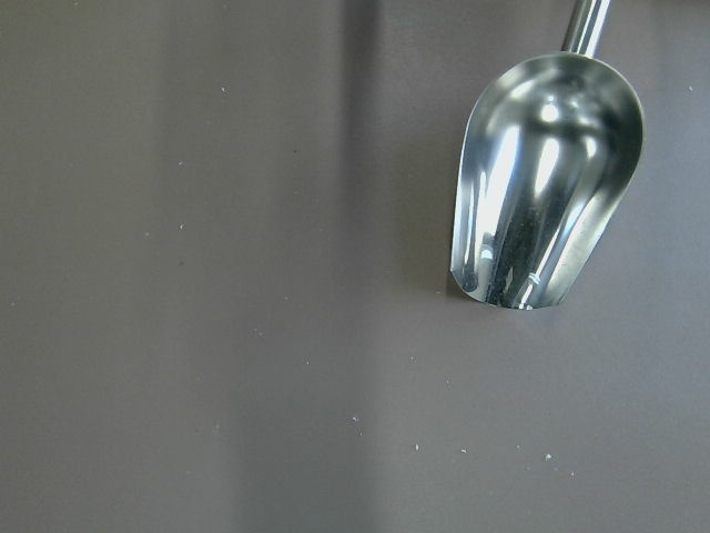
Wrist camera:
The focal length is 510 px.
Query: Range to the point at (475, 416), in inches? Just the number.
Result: 12.8
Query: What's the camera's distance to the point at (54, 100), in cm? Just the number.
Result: 35.6
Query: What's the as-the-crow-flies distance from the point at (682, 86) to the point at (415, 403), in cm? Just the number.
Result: 26.2
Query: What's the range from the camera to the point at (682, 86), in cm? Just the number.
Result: 32.2
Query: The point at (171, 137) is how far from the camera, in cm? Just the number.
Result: 34.8
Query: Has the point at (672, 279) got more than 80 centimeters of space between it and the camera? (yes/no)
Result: no
